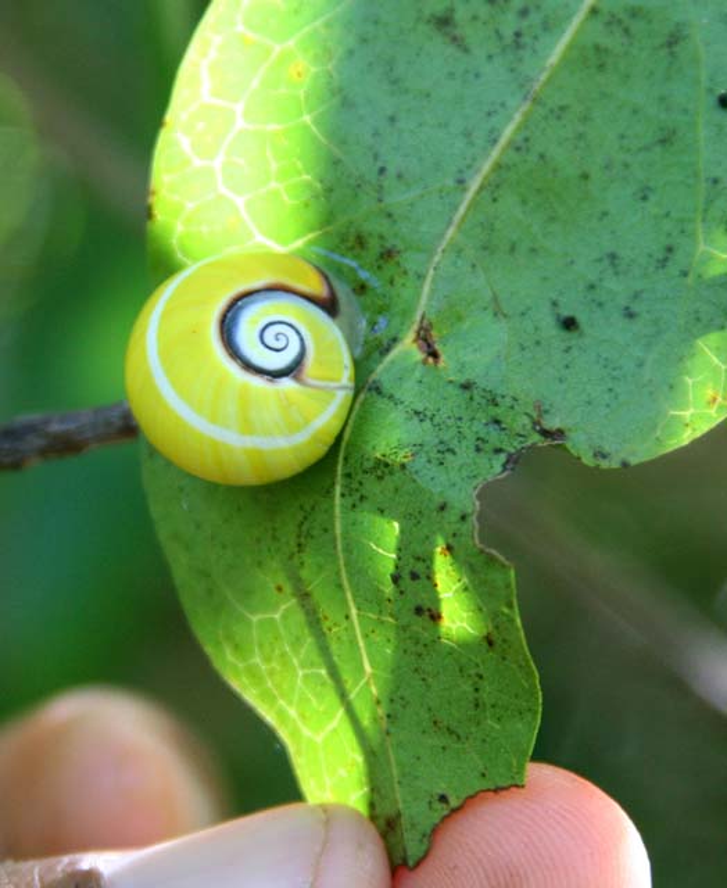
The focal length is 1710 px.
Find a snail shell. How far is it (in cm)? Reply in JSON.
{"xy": [240, 369], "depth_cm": 14.8}
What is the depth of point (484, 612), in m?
0.142
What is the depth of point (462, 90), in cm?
14.3
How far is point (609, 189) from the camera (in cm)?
14.0
